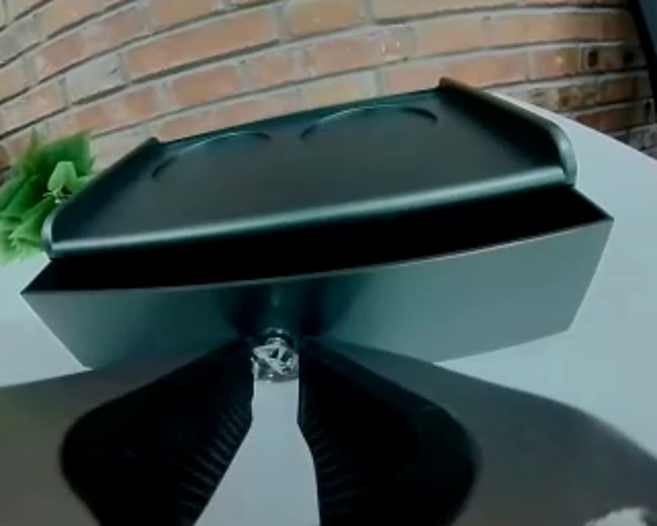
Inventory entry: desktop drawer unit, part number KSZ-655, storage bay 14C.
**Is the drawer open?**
Yes, the drawer is pulled open.

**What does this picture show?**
A gripper with black fingers is at the shiny knob of an open drawer in a dark unit on a white surface, with green leaves and a brick wall behind.

**distance camera the surface at (260, 314)
[cm] A rough figure will do. Number only.**
11

**Work out which of the drawer at (451, 285) and the surface at (484, 142) is closer to the camera.**
drawer at (451, 285)

**is the box at (318, 168) behind the surface at (398, 291) depth-wise
(yes/no)**
Yes.

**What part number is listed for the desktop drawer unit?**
The part number listed is KSZ-655.

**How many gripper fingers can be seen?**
Two gripper fingers.

